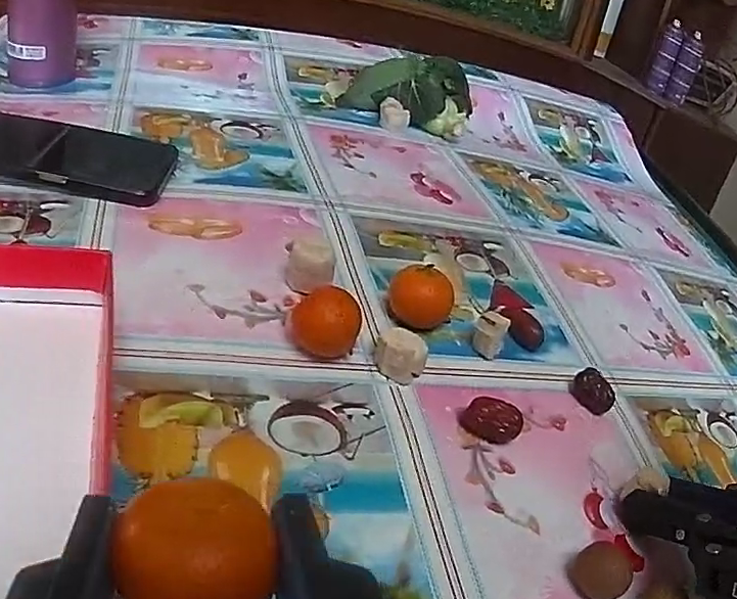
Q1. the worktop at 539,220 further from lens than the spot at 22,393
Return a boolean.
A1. True

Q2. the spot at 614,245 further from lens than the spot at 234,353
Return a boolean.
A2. True

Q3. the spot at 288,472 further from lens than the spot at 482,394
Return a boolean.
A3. False

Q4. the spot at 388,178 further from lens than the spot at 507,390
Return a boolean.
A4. True

